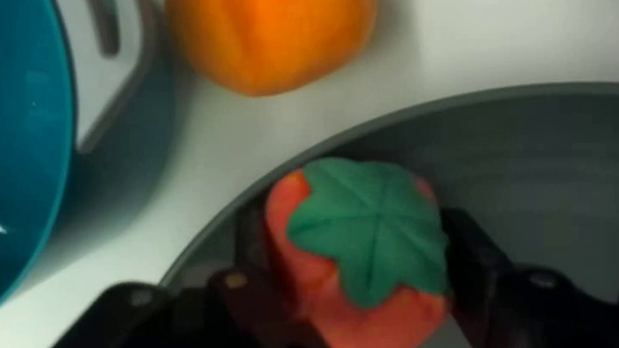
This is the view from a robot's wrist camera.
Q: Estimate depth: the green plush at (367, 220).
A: 14.5 cm
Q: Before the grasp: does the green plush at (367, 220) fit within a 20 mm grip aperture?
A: nope
